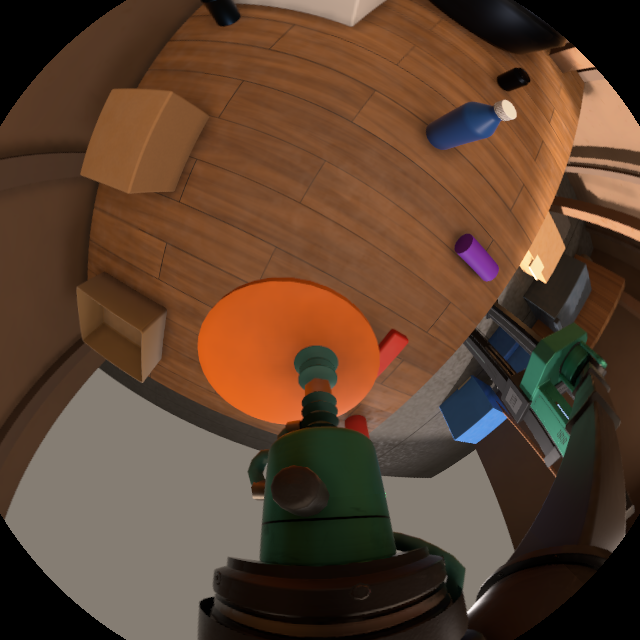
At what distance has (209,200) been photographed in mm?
455

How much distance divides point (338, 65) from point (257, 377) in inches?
26.22

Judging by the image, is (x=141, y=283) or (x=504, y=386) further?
(x=504, y=386)

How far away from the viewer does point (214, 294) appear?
1.893ft

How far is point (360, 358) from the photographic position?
0.122 m

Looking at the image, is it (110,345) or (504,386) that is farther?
(504,386)

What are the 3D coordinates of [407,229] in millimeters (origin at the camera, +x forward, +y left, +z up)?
(499, -217, 224)

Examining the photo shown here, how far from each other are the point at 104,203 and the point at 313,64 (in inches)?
28.32

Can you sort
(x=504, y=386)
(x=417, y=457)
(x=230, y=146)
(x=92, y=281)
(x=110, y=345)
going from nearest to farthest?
(x=230, y=146)
(x=92, y=281)
(x=110, y=345)
(x=504, y=386)
(x=417, y=457)

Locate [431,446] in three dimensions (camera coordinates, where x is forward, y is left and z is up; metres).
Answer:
(2.645, -1.623, -1.841)

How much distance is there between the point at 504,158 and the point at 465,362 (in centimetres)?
194.2

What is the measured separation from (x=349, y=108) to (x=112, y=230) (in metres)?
0.758

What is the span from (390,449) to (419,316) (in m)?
2.705

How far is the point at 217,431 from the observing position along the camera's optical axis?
2352 millimetres

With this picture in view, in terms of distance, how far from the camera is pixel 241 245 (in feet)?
1.692

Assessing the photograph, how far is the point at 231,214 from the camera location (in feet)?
1.563

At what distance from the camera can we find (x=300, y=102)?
1.130 feet

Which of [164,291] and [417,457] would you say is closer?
[164,291]

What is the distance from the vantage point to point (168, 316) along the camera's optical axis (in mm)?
607

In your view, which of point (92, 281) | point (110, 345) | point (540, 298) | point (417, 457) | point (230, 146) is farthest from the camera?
point (417, 457)

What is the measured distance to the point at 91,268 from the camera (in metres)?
0.505

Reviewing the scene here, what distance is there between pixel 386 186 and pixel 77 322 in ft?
3.947

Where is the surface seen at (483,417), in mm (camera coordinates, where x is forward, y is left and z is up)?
(1586, -1533, -914)
